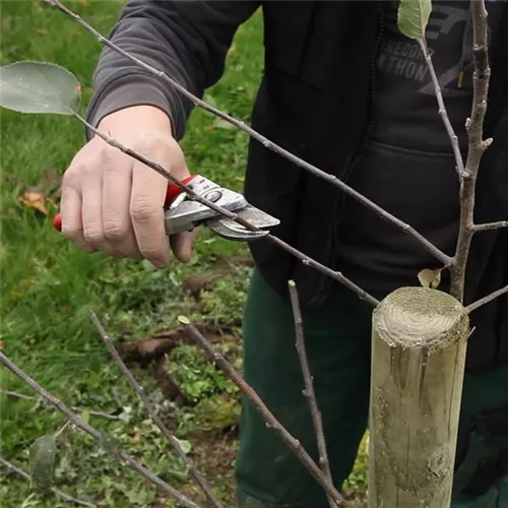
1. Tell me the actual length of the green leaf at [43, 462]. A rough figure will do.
2 inches or so.
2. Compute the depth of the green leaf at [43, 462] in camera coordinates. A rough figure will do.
Around 47 inches.
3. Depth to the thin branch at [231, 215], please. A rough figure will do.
41 inches, roughly.
